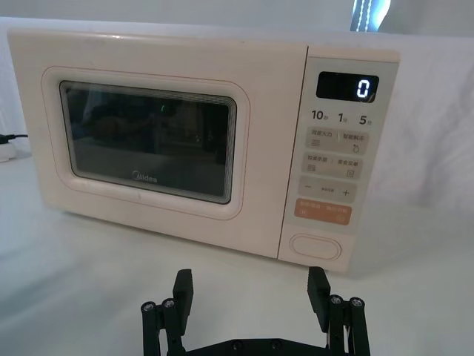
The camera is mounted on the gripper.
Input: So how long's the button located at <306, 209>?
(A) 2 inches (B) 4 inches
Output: A
